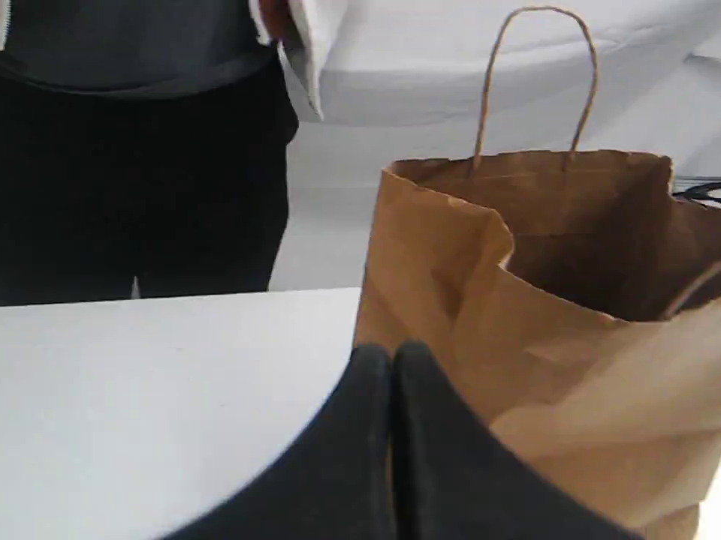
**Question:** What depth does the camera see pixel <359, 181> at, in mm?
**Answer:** 1126 millimetres

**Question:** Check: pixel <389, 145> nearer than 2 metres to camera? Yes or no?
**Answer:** yes

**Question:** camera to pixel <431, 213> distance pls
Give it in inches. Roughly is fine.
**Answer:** 14 inches

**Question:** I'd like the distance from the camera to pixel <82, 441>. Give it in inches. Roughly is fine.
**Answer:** 22 inches

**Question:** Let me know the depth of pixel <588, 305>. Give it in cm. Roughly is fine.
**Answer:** 48 centimetres

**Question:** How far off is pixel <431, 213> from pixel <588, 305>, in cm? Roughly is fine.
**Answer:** 18 centimetres

